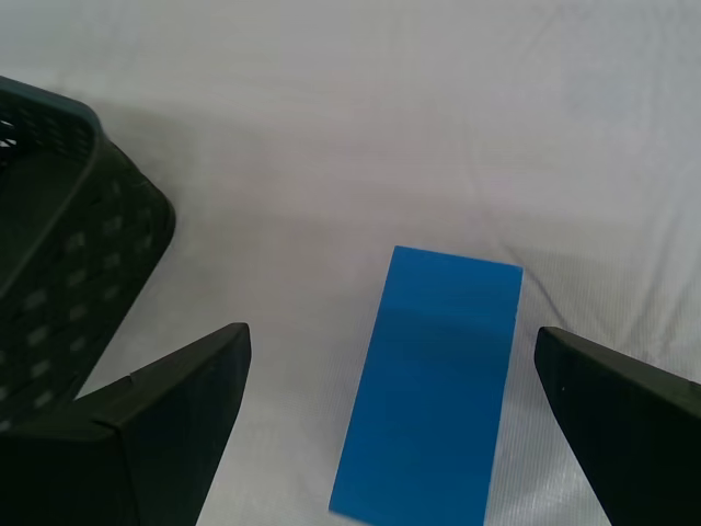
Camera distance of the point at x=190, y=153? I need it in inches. 8.9 inches.
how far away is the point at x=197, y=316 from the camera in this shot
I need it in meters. 0.191 meters.
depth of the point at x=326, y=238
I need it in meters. 0.194 meters.
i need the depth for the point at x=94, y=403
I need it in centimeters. 6.3 centimeters.
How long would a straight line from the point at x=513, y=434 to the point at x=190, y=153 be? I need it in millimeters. 203 millimeters.
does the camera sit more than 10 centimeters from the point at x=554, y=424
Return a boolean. True
